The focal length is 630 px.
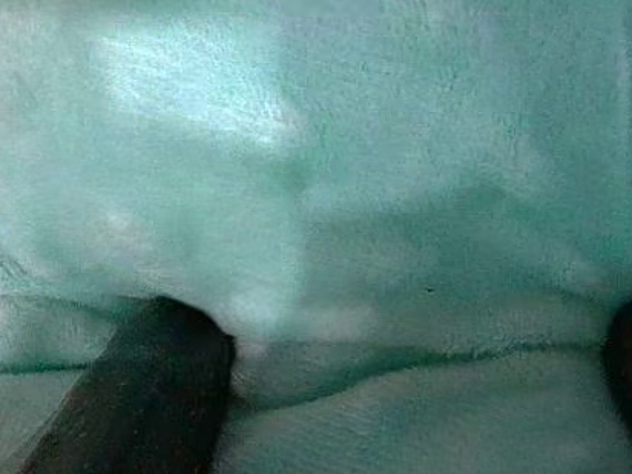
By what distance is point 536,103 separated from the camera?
0.075 m

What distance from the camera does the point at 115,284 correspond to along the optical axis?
89mm

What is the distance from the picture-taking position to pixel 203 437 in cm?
8.3

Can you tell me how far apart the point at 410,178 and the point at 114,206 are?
0.039 meters

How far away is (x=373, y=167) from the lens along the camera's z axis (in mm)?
76

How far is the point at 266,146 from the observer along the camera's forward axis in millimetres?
74

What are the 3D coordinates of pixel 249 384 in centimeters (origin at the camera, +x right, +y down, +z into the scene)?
(-0.9, 2.1, 9.0)

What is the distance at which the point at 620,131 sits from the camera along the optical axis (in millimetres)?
80

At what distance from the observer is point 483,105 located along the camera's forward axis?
74 mm

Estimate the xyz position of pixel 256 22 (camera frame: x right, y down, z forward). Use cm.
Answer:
(-0.7, -2.5, 7.5)

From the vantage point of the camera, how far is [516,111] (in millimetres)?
75

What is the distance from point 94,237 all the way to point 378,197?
3.9 cm

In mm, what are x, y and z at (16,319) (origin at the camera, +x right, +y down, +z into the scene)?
(-43, 12, 94)

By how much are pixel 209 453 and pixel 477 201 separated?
0.050 meters

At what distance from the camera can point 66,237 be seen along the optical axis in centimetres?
8.9

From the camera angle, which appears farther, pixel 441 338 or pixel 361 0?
pixel 441 338

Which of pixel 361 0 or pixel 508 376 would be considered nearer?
pixel 361 0

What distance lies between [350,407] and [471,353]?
0.78 inches

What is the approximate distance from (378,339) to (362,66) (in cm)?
3.8

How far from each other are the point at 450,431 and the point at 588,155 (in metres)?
0.044

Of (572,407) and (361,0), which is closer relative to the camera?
(361,0)
